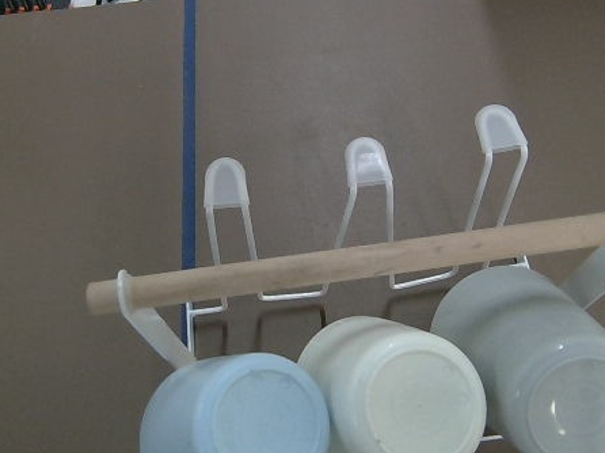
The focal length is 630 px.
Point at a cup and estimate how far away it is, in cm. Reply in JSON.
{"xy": [567, 392], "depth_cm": 23.9}
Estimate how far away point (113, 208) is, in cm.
47.0
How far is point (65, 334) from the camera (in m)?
0.433
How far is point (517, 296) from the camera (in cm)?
28.6
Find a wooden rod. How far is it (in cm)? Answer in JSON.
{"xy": [579, 232], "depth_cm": 25.4}
